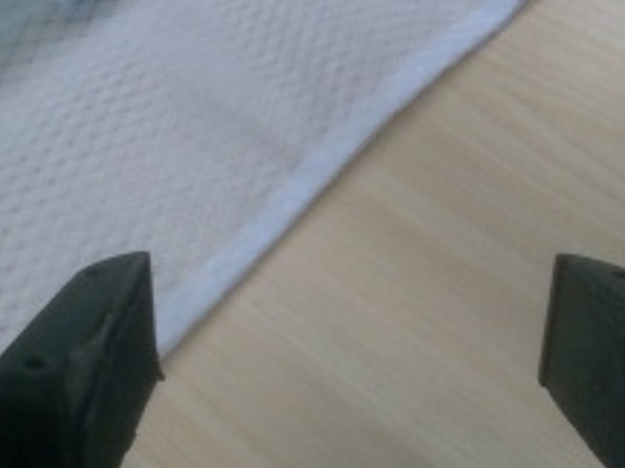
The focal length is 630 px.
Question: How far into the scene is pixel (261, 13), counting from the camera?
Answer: Maybe 22.1 centimetres.

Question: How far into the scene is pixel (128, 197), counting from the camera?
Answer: Maybe 18.8 centimetres.

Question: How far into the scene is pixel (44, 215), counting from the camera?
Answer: Maybe 18.5 centimetres.

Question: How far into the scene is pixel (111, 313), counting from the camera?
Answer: Maybe 7.6 centimetres.

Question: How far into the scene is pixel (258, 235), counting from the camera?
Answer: Maybe 18.2 centimetres.

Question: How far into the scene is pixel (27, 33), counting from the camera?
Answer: Maybe 21.8 centimetres.

